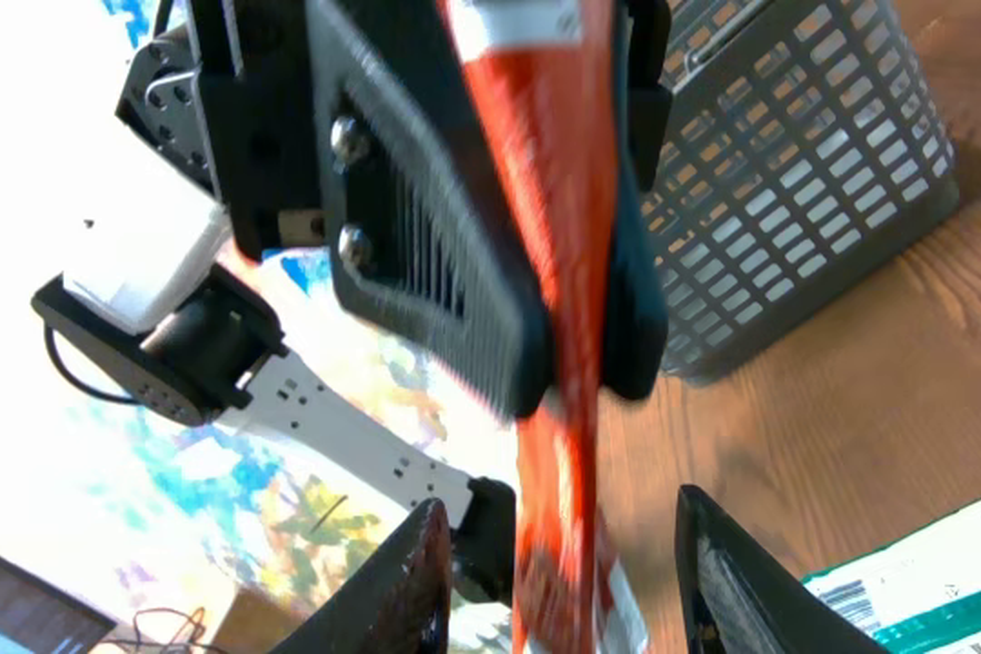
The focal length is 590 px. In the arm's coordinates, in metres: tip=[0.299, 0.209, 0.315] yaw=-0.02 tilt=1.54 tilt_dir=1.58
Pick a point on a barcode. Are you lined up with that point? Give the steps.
Barcode: at (862, 609)
Where the gripper would land if lowered straight down: below the image
Offset right in the image ≈ -0.028 m
Offset up in the image ≈ 0.173 m
Image right, in the arm's axes = (cos(yaw), sin(yaw)) = (cos(-0.02), sin(-0.02)) = (1.000, -0.020)
Image up, in the arm's axes = (-sin(yaw), cos(yaw)) = (0.020, 1.000)
Move = offset right * image right + offset up * image up = -0.028 * (1.000, -0.020) + 0.173 * (0.020, 1.000) = (-0.025, 0.174) m
Goal = tip + move = (0.299, 0.209) + (-0.025, 0.174) = (0.274, 0.383) m
Length of the move = sqrt((-0.025)^2 + 0.174^2) = 0.176 m
Lined up (within 0.02 m)? 0.176 >= 0.02, so no
